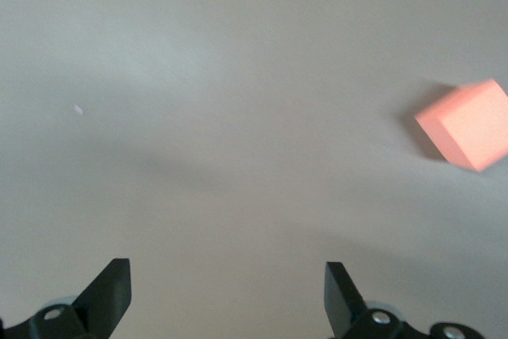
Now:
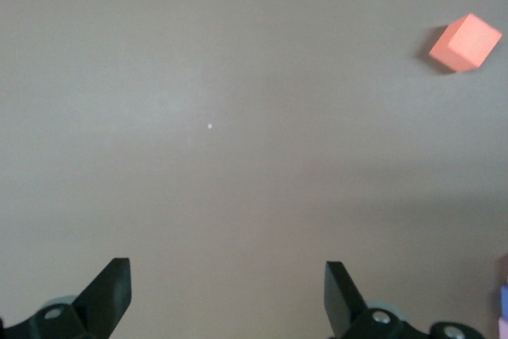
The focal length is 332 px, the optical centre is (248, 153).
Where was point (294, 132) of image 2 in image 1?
[186, 159]
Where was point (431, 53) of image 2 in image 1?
[419, 120]
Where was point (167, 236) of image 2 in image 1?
out of view
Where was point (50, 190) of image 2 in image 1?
out of view
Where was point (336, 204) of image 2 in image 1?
[209, 277]
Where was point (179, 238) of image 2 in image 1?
out of view
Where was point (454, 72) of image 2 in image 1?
[444, 160]
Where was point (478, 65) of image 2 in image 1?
[479, 167]
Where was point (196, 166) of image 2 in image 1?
[46, 153]
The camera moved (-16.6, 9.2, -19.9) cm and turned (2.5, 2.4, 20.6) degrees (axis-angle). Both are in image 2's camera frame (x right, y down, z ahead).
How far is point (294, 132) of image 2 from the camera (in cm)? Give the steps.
Same point in image 1: (186, 159)
Lens distortion: small
Corrected for the turn = (186, 159) rotated by (-2.5, -2.4, -20.6) degrees = (180, 198)
Parallax in x = 180 − 294 = -114 px
Pixels from centre = 180 − 248 = -68 px
Depth = (focal length × move right − pixels from centre × move ahead) / parallax = (332 × (-16.6) − (-68) × (-19.9)) / (-114) = (-5511.2 − 1353.2) / (-114) = -6864.4 / (-114) = 60.2 cm
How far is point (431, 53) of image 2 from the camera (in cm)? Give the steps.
Same point in image 1: (419, 120)
Lens distortion: small
Corrected for the turn = (419, 120) rotated by (-2.5, -2.4, -20.6) degrees = (382, 81)
Parallax in x = 382 − 431 = -49 px
Pixels from centre = 382 − 248 = 134 px
Depth = (focal length × move right − pixels from centre × move ahead) / parallax = (332 × (-16.6) − 134 × (-19.9)) / (-49) = (-5511.2 − (-2666.6)) / (-49) = -2844.6 / (-49) = 58.1 cm
